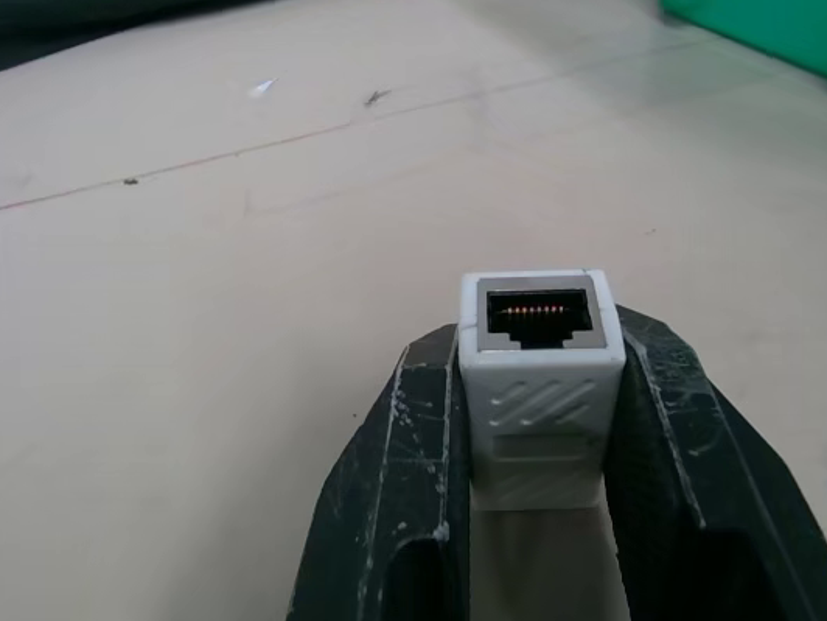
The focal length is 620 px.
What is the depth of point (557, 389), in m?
0.076
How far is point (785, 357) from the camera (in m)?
0.121
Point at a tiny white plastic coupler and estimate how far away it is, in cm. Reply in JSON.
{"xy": [537, 385], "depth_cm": 7.6}
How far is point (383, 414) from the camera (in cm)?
6.9
